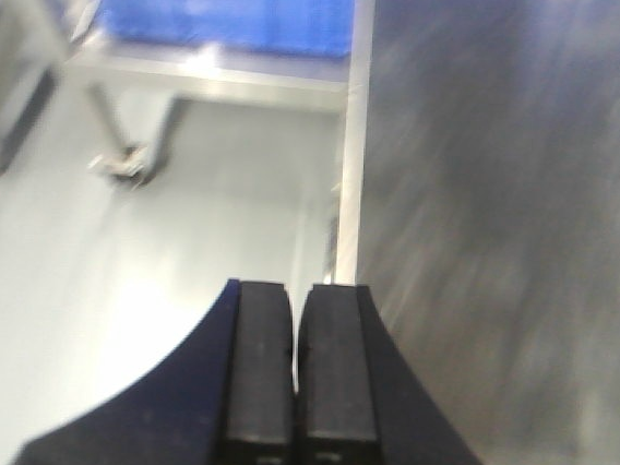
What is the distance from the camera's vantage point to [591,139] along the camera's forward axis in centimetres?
30.0

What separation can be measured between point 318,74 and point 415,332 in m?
0.62

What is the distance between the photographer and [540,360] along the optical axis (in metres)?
0.24

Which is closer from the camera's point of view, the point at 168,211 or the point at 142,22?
the point at 142,22

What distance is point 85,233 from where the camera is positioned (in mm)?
1048

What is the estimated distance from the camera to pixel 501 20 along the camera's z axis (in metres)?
0.34

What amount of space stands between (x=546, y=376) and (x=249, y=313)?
0.17 metres

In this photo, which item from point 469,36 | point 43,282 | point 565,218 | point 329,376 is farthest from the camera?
point 43,282

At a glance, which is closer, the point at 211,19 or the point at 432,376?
the point at 432,376

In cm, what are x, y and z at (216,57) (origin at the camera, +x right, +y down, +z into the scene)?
(-14.6, -27.5, 83.0)

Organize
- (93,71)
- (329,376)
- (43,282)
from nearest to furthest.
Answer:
(329,376), (93,71), (43,282)

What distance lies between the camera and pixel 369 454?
0.08 m

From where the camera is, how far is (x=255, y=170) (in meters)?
1.12

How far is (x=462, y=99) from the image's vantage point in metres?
0.31

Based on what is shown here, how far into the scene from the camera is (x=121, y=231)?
1.04 metres

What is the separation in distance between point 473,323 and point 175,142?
1007 millimetres

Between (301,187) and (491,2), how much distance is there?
2.494 feet

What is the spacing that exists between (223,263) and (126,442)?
95.1 cm

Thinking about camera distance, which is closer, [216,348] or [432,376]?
[216,348]

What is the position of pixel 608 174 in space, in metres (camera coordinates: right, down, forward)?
(0.154, -0.031, 0.289)

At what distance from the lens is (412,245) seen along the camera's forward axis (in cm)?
26.2

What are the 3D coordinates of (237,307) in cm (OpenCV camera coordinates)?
(-1.4, 1.4, 10.6)

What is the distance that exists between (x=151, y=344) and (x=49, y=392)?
180 mm
